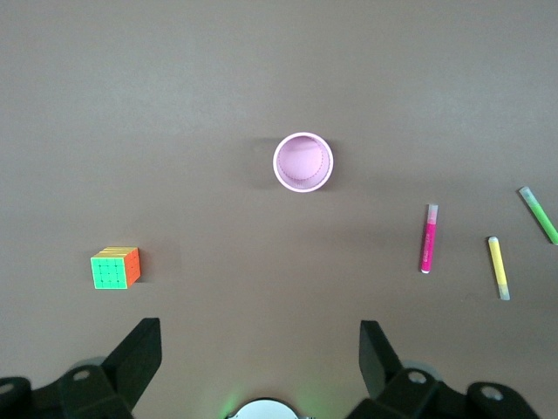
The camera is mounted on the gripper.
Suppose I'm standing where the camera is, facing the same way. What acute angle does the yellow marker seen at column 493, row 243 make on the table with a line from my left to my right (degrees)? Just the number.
72
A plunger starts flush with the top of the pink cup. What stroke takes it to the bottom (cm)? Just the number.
8.8
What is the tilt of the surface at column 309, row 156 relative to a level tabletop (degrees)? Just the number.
17
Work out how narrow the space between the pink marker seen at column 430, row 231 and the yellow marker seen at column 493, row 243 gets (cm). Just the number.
10.2
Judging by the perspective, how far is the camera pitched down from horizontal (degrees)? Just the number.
78
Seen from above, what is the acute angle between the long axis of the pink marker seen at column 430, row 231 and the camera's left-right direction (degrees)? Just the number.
88
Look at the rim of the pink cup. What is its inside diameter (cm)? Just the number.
8.1
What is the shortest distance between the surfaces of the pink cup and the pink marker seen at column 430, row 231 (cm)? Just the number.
20.8
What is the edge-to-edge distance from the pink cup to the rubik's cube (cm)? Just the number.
29.7
